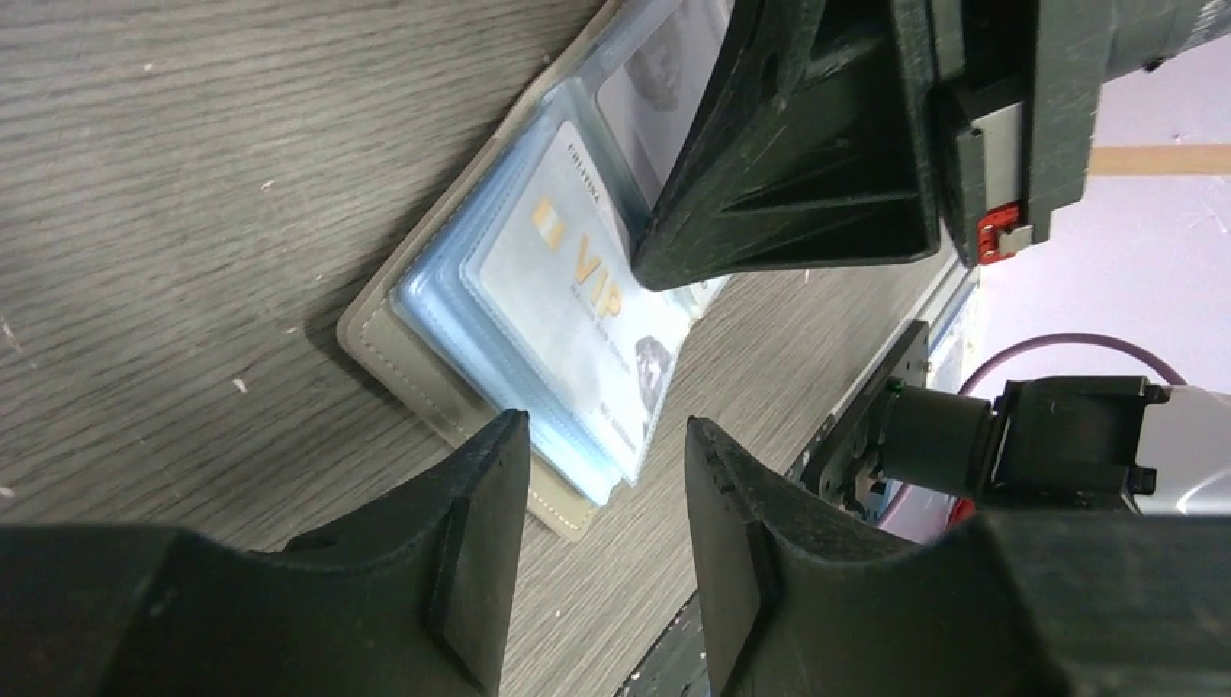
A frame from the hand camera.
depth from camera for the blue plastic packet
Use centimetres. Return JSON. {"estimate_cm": 14.7}
